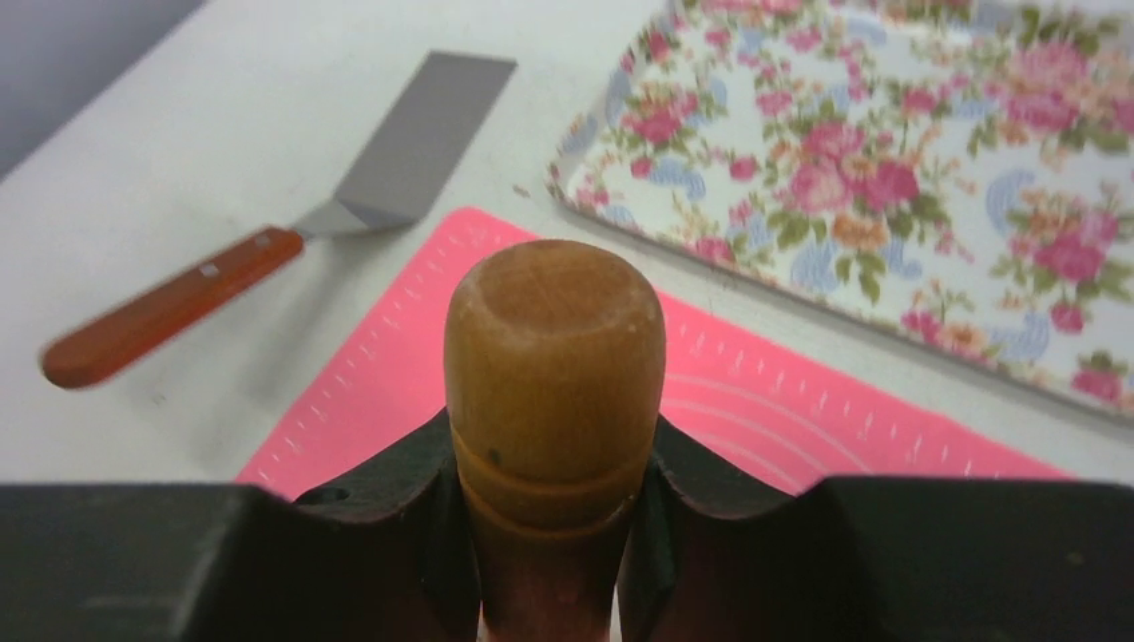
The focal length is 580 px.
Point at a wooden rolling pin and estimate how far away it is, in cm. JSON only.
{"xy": [552, 324], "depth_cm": 6.7}
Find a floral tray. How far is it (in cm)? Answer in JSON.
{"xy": [868, 150], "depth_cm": 29.2}
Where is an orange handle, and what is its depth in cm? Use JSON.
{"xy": [111, 341], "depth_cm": 22.1}
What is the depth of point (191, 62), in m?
0.464
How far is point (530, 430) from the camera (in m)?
0.071
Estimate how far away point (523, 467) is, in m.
0.074
